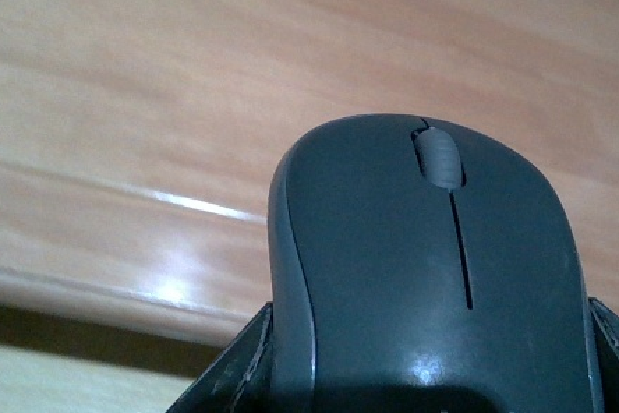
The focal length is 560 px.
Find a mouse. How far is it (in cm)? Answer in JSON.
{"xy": [435, 391], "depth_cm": 7.5}
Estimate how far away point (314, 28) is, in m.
0.225
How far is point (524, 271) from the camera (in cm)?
9.2
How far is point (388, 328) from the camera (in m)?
0.079
